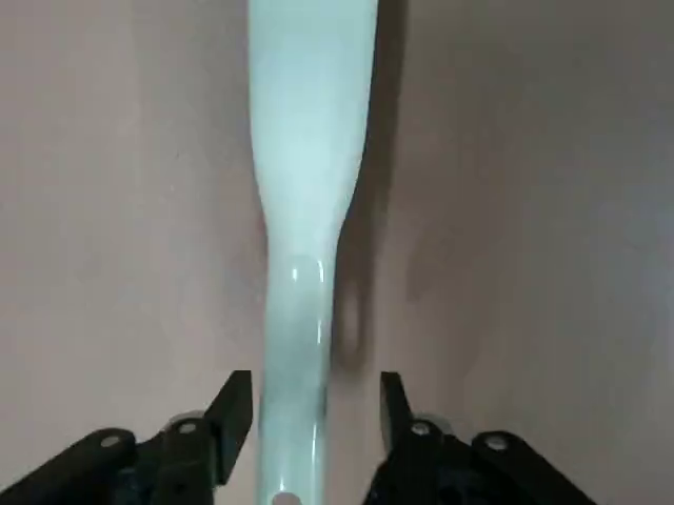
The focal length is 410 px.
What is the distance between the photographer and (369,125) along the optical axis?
0.173 meters

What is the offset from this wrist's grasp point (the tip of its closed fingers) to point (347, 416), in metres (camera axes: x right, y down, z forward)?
(0.013, 0.033, 0.060)

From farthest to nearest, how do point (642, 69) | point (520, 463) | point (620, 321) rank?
point (620, 321) → point (642, 69) → point (520, 463)

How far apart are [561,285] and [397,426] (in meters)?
0.124

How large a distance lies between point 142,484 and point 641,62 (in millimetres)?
218

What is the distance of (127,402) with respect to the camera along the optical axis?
218mm

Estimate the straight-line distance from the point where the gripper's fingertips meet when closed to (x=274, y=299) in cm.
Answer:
4.1

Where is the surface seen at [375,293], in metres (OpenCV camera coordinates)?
(0.017, 0.017, 0.195)

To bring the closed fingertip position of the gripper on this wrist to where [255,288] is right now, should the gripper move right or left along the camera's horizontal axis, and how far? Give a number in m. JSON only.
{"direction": "left", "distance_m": 0.032}

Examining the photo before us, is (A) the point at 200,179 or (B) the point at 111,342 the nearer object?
(A) the point at 200,179

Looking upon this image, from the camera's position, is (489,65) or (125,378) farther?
(125,378)

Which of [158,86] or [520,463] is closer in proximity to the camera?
[520,463]

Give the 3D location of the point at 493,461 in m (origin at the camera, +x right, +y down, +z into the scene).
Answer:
(0.036, 0.047, 0.093)

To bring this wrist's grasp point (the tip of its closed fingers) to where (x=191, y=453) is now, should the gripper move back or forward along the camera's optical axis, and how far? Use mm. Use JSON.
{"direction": "back", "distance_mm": 61}

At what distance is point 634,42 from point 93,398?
0.991ft

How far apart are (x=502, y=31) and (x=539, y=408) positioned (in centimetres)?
18.1

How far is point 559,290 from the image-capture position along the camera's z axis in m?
0.192

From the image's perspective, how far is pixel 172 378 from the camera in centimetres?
21.2

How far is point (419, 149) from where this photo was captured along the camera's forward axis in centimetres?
17.5

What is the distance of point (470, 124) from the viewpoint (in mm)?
171

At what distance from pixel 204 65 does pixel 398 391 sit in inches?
5.84

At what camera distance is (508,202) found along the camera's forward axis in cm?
18.0

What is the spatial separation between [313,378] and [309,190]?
0.217 feet

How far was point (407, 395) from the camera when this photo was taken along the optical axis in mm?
211

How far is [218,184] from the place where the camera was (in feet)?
0.598

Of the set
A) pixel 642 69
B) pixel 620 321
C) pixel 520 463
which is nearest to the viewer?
pixel 520 463

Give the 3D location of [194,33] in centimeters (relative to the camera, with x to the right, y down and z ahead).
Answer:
(-5.9, -9.2, 16.4)
